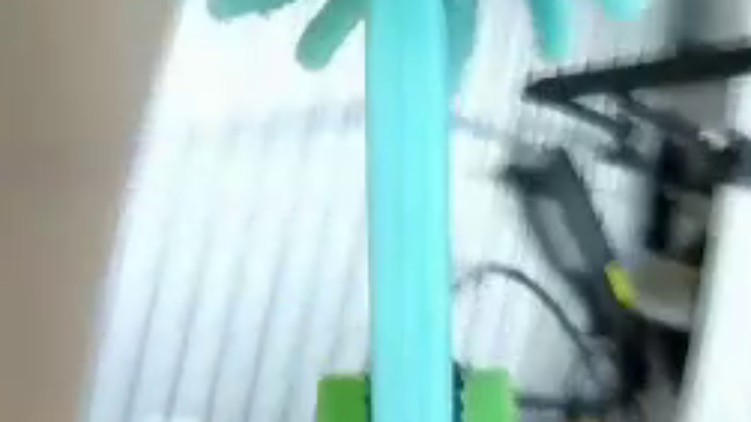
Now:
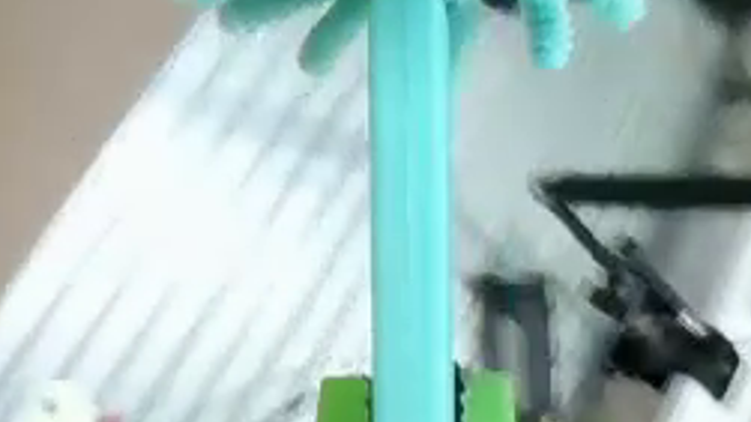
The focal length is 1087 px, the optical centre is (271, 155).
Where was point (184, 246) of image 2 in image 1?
[228, 264]
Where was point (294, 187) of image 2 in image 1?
[305, 169]
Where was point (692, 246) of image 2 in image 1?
hidden
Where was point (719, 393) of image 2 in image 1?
out of view
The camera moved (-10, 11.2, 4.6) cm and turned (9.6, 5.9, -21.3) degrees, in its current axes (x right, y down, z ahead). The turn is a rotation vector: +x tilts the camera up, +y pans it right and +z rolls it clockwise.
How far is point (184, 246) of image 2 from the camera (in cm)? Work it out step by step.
Match in image 1: (228, 264)
Lens distortion: small
Corrected for the turn = (228, 264) rotated by (-9.6, -5.9, 21.3) degrees = (42, 406)
Parallax in y = 406 - 246 = 160 px
Pixels from centre = 406 - 155 = 251 px
Depth = (focal length × move down - pixels from centre × move ahead) / parallax = (1087 × 11.2 - 251 × 4.6) / 160 = (12174.4 - 1154.6) / 160 = 11019.8 / 160 = 68.9 cm
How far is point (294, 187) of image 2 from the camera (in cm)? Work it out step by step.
Match in image 1: (305, 169)
Lens distortion: small
Corrected for the turn = (305, 169) rotated by (-9.6, -5.9, 21.3) degrees = (153, 340)
Parallax in y = 340 - 187 = 153 px
Pixels from centre = 340 - 155 = 185 px
Depth = (focal length × move down - pixels from centre × move ahead) / parallax = (1087 × 11.2 - 185 × 4.6) / 153 = (12174.4 - 851) / 153 = 11323.4 / 153 = 74.0 cm
